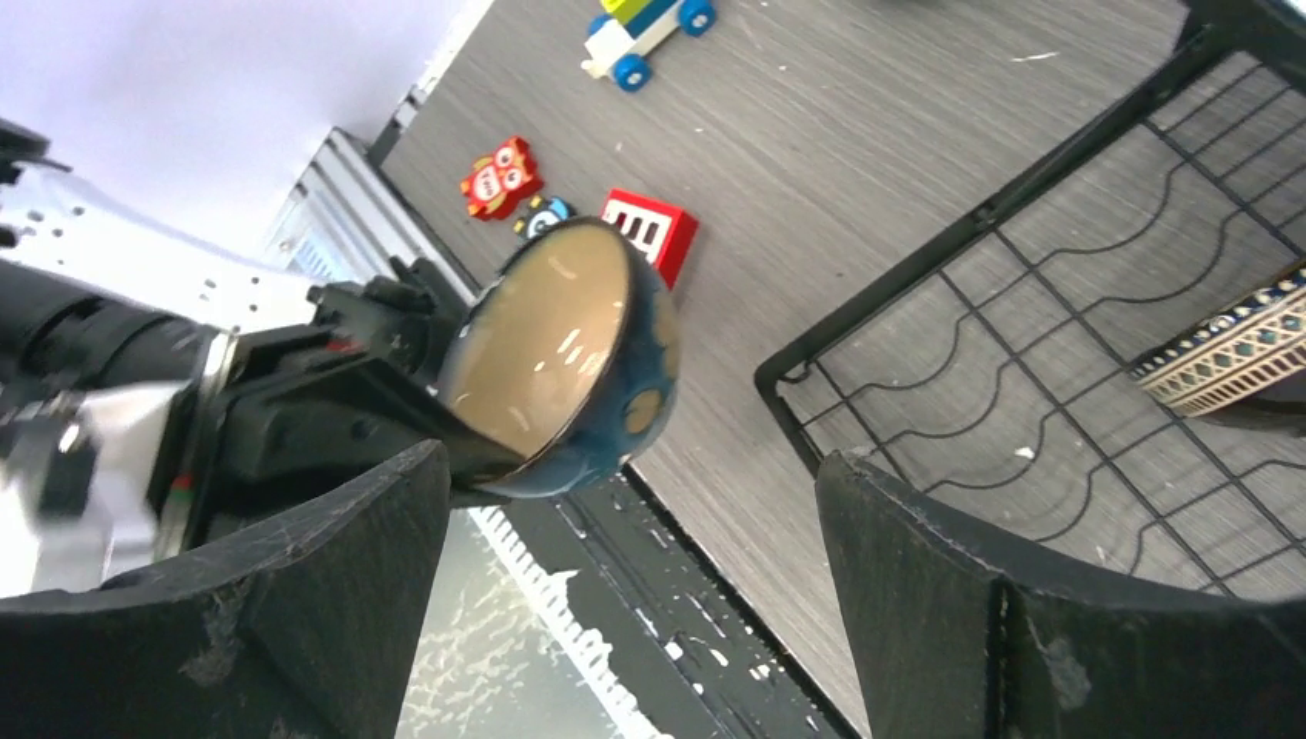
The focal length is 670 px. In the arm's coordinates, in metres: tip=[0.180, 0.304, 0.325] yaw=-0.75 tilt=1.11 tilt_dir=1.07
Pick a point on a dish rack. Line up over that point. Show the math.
Dish rack: pixel (958, 373)
Going straight down, the gripper lands at: (861, 484)
Error right in the image ≈ 0.062 m
Error up in the image ≈ 0.066 m
Image right, in the arm's axes = (cos(yaw), sin(yaw)) = (cos(-0.75), sin(-0.75)) = (0.732, -0.682)
Image up, in the arm's axes = (-sin(yaw), cos(yaw)) = (0.682, 0.732)
Move = error right × image right + error up × image up = 0.062 × (0.732, -0.682) + 0.066 × (0.682, 0.732) = (0.090, 0.006) m
Goal = tip + move = (0.180, 0.304) + (0.090, 0.006) = (0.270, 0.310) m
Length of the move = √(0.090² + 0.006²) = 0.090 m
Already lined up (within 0.02 m)? 0.090 ≥ 0.02, so no
